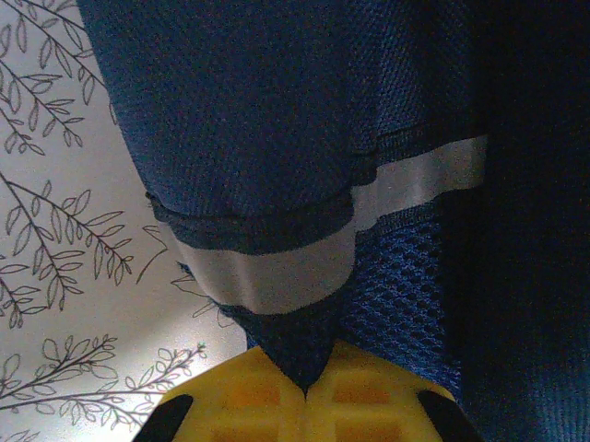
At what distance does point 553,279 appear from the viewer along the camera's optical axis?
0.069 metres

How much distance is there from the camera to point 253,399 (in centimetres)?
7.1

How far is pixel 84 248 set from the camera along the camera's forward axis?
0.087 metres

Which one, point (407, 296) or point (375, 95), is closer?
point (375, 95)

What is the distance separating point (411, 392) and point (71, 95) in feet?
0.315

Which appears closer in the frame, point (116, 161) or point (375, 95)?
point (375, 95)

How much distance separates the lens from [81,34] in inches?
3.24

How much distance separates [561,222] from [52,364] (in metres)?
0.115

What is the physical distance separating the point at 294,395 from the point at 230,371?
0.015 metres

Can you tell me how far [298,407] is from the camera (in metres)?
0.061

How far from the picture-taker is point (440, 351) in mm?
91

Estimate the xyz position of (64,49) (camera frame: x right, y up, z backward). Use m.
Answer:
(-0.053, 0.039, -0.081)

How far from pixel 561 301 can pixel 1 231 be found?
11.7cm

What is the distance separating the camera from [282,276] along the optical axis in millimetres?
62

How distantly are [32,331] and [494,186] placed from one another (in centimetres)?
10.8

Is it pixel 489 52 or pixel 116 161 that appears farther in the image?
pixel 116 161

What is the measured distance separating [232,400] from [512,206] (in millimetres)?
68

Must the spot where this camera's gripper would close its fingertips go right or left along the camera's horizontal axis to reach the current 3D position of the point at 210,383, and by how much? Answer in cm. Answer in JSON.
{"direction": "left", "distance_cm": 1.8}

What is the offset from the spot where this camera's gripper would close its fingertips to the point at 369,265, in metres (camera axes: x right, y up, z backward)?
(0.015, 0.024, 0.011)

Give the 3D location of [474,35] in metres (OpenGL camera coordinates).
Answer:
(0.033, 0.035, -0.066)

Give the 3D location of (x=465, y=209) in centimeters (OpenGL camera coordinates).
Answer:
(3.8, 0.3, -8.1)

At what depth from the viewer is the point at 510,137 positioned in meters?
0.070

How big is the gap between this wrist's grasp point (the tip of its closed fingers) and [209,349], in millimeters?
34

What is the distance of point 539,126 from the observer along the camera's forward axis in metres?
0.065
